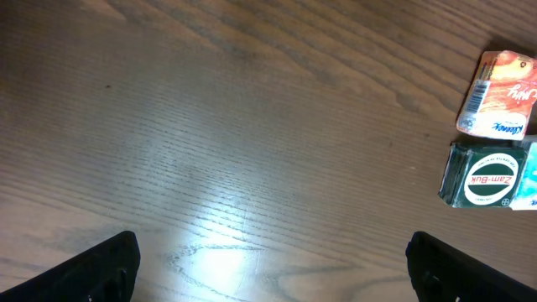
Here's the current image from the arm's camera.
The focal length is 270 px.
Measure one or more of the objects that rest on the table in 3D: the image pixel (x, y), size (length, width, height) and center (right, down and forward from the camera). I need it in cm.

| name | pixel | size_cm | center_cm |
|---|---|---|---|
| green Zam-Buk box | [479, 176] | [6.7, 6.2, 2.5] | [21.4, 2.3, 27.3] |

